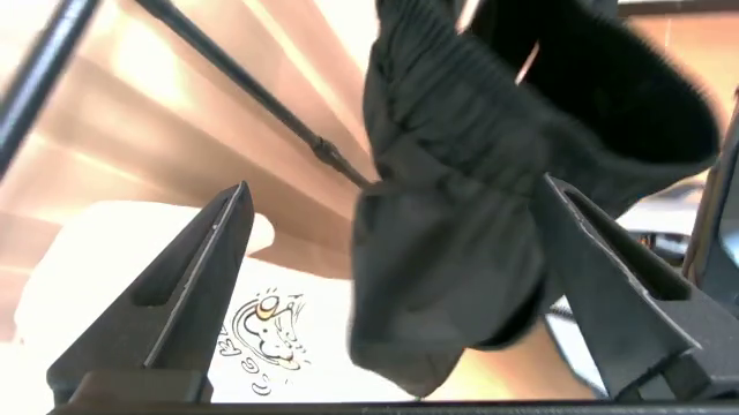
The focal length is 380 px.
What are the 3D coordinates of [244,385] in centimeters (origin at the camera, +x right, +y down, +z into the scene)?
(-17.6, 25.9, 53.0)

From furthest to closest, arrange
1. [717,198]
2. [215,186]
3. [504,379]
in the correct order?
[504,379] → [215,186] → [717,198]

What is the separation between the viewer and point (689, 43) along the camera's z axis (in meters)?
1.256

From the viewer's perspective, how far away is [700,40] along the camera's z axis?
1245 millimetres

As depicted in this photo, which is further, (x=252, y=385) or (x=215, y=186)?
(x=215, y=186)

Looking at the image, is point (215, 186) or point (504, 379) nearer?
point (215, 186)

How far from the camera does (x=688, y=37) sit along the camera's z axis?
1.264 meters

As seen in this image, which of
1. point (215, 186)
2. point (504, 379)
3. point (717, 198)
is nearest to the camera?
point (717, 198)

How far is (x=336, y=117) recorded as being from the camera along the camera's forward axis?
965mm

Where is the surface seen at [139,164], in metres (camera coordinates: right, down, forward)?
(-0.360, -0.062, 0.587)

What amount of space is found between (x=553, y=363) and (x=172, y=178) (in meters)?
1.124

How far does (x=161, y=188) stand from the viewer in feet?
2.070

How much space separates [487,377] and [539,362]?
164mm

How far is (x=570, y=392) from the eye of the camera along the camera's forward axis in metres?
1.057

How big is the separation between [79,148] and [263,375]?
0.414 meters

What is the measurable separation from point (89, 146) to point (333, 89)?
536 mm

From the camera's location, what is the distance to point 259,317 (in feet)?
2.070

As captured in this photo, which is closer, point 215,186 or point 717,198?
point 717,198

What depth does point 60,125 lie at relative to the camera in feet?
1.573

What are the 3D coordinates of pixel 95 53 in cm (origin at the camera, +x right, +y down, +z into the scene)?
(-35.6, -19.6, 48.7)

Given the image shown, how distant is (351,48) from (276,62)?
22.2 centimetres

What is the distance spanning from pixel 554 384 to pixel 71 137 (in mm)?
1274

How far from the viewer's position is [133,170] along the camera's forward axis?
0.583m
